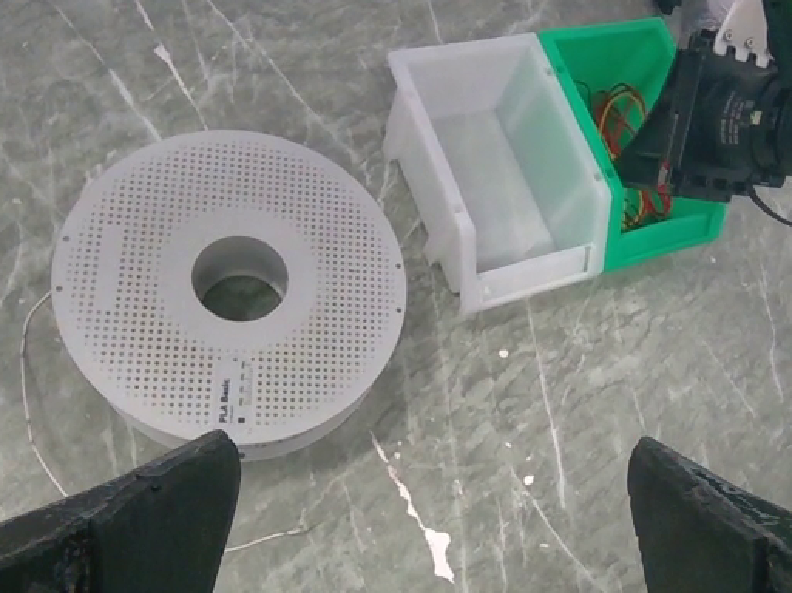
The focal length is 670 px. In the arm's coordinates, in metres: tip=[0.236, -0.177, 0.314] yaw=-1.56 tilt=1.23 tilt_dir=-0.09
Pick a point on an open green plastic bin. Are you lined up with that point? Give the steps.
Open green plastic bin: pixel (670, 240)
Where the gripper would land, going straight down: (312, 539)
Offset right in the image ≈ 0.260 m
Offset up in the image ≈ 0.240 m
Image right, in the arm's axes = (cos(yaw), sin(yaw)) = (cos(-1.56), sin(-1.56)) = (0.011, -1.000)
Image up, in the arm's axes = (-sin(yaw), cos(yaw)) = (1.000, 0.011)
Move = offset right × image right + offset up × image up = 0.260 × (0.011, -1.000) + 0.240 × (1.000, 0.011) = (0.243, -0.257) m
Goal = tip + move = (0.236, -0.177) + (0.243, -0.257) = (0.479, -0.434) m
Distance to move = √(0.243² + (-0.257)²) = 0.354 m
Lined up (within 0.02 m)? 0.354 ≥ 0.02, so no
